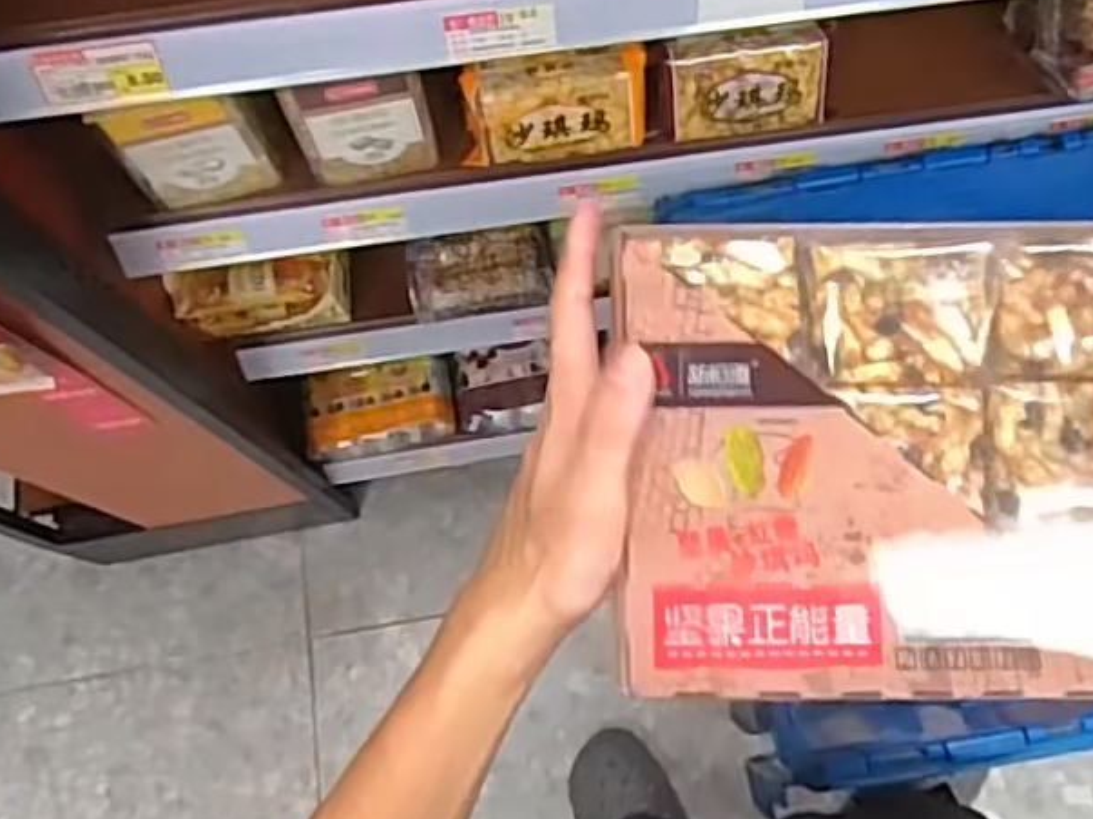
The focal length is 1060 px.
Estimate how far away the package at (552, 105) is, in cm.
77.5
